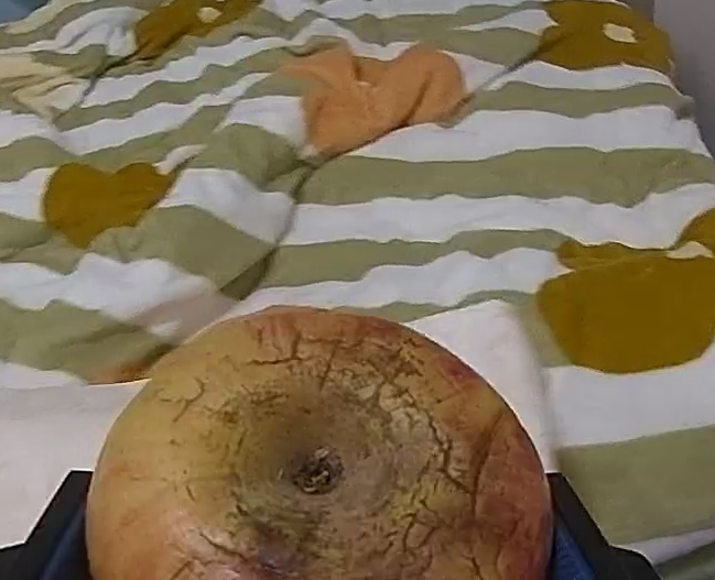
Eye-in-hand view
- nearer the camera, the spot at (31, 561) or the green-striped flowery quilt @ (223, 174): The spot at (31, 561)
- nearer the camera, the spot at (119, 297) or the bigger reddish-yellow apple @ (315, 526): The bigger reddish-yellow apple @ (315, 526)
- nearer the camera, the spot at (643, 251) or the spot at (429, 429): The spot at (429, 429)
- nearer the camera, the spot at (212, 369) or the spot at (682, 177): The spot at (212, 369)
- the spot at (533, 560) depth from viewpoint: 3.3 inches
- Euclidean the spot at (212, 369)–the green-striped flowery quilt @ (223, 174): 24.1 inches
